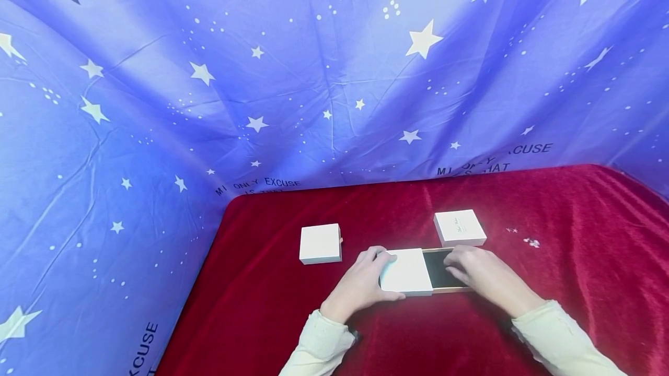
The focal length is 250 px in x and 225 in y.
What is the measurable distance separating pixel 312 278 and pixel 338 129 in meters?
0.367

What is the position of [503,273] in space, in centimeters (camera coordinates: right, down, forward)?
(26.1, 14.1, 36.4)

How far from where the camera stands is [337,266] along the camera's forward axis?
1.815 feet

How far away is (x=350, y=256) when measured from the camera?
0.560 meters

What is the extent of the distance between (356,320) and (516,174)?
21.65 inches

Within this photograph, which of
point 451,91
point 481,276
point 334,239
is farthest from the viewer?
point 334,239

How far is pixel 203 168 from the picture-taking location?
635mm

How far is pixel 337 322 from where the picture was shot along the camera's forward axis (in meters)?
0.382

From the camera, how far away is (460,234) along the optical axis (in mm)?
502

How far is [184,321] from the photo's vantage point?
51.6cm

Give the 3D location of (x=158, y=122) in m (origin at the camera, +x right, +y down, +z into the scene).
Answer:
(-0.341, -0.149, 0.500)

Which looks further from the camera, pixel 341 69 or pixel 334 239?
pixel 334 239

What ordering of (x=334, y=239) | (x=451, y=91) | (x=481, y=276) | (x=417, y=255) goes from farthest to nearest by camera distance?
(x=334, y=239) → (x=417, y=255) → (x=451, y=91) → (x=481, y=276)

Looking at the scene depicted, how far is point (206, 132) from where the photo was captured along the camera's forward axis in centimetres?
54.9

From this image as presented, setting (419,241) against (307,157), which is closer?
(419,241)

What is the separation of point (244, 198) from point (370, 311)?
0.495 meters

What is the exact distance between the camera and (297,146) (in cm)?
59.6

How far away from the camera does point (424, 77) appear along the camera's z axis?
0.401 metres

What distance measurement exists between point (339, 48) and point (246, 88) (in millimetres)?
181

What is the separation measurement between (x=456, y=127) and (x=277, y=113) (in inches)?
14.60

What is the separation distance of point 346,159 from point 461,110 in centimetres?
25.3

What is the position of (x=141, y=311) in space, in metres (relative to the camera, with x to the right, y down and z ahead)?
(-0.327, 0.244, 0.435)
